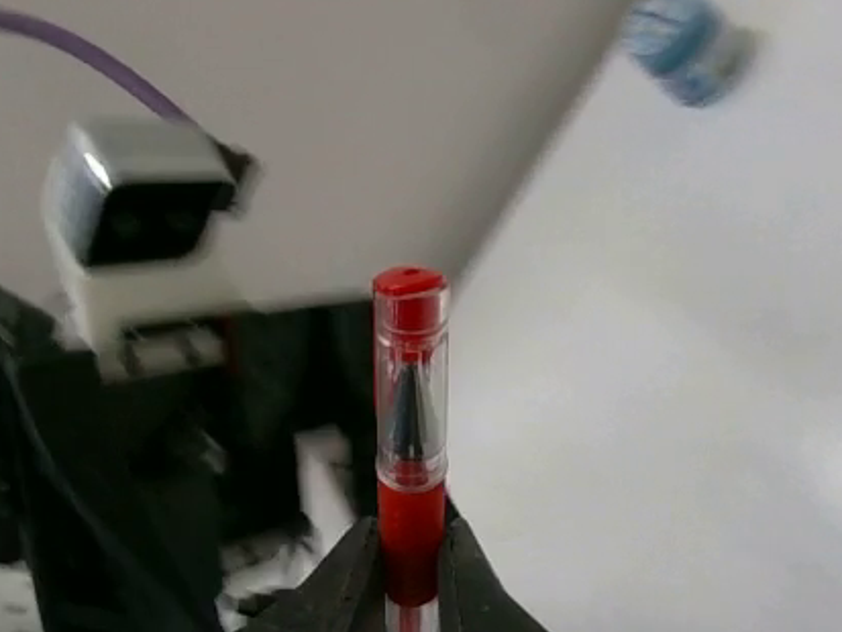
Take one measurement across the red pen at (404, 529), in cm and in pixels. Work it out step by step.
True size ≈ 1.0 cm
Endpoints: (380, 529), (443, 529)
Apparent size = 443 − 380 = 63 px
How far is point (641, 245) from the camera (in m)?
0.625
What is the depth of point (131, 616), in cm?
22.7
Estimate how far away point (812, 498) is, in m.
0.450
